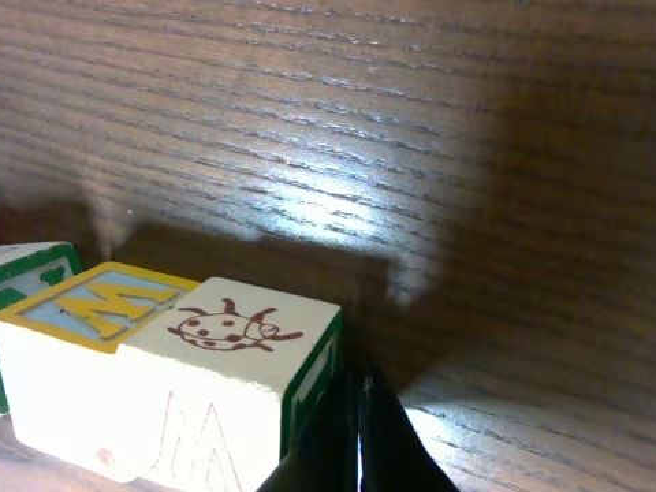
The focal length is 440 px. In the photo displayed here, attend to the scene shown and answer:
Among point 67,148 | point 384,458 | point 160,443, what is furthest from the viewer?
point 67,148

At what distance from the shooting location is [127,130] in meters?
0.096

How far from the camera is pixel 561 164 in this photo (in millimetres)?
70

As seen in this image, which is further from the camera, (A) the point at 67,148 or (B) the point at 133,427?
(A) the point at 67,148

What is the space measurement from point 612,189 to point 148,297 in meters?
0.090

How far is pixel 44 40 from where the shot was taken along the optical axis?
0.096 m

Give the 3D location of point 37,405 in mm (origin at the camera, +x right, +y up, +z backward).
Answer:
(-57, -31, -89)

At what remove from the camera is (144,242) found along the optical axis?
10.5 cm

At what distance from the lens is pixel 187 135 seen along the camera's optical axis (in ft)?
0.301

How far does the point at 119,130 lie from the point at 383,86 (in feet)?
0.192

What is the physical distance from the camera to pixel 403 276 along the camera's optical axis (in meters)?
0.086

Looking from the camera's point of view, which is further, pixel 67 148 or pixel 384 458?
pixel 67 148

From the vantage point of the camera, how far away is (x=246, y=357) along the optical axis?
0.076m

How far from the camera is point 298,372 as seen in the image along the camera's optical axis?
0.074m

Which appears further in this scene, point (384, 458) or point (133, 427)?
point (133, 427)

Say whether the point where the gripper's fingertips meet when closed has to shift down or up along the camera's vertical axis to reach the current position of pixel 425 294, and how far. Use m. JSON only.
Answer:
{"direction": "up", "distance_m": 0.025}

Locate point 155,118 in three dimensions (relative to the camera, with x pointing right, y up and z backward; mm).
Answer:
(-36, 26, -93)

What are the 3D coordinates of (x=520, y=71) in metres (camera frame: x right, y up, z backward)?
(0.030, 0.027, -0.068)

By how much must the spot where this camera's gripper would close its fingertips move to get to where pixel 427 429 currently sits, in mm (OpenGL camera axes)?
(17, -6, -1)

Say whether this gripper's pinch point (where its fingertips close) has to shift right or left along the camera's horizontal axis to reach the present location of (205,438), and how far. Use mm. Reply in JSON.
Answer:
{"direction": "left", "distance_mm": 26}

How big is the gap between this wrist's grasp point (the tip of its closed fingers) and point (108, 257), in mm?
68

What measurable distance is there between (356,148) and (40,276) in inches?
3.18

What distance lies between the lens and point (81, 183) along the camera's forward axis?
10.6cm

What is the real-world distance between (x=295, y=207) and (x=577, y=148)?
51 mm

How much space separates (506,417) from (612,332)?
2.7cm

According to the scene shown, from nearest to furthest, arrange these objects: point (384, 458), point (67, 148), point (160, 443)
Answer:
1. point (384, 458)
2. point (160, 443)
3. point (67, 148)

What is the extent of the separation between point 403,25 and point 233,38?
3.2cm
